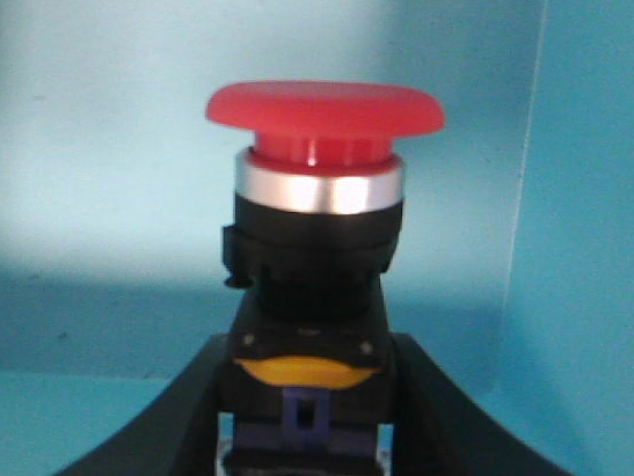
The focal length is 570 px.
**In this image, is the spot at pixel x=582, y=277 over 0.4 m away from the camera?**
no

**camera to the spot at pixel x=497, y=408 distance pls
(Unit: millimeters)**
235 mm

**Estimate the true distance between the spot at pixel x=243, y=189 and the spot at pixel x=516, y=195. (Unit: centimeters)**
16.7 cm

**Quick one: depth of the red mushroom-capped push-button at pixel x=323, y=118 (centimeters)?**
8.8 cm

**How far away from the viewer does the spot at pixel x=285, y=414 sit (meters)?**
0.101 m

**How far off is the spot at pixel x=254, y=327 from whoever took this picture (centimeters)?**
9.9 cm

